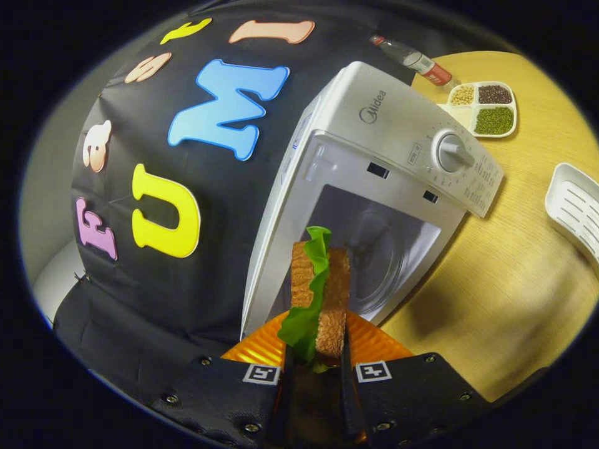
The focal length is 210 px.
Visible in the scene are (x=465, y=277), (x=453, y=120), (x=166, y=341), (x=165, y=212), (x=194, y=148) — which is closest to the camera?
(x=453, y=120)

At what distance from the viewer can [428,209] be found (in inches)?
7.44

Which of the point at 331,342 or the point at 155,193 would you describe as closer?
the point at 331,342

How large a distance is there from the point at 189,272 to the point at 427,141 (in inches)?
30.26

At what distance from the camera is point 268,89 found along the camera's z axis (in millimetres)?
428

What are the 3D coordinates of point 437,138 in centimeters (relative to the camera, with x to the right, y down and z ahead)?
(11.1, -8.1, 12.0)

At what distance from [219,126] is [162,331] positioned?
967mm

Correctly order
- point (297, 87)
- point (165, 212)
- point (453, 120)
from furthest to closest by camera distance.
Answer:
point (165, 212) > point (297, 87) > point (453, 120)

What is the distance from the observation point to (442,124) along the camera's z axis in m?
0.114

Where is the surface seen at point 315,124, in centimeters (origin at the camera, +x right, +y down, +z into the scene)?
(1.0, -8.2, 12.7)

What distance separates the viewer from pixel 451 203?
185mm

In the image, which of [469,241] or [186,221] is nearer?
[469,241]

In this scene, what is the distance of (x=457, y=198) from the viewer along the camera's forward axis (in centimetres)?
15.1

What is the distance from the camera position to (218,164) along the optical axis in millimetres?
509

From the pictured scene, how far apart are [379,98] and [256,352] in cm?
19.2

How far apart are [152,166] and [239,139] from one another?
309 mm

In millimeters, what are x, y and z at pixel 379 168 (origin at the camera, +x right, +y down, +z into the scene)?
(69, -57, 159)

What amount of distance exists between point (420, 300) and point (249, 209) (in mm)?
498

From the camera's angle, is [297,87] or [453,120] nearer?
[453,120]

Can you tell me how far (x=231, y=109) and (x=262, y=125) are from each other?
0.111 meters

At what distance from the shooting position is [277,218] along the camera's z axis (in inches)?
6.85

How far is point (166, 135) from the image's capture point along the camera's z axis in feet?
1.469

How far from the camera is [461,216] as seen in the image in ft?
0.643
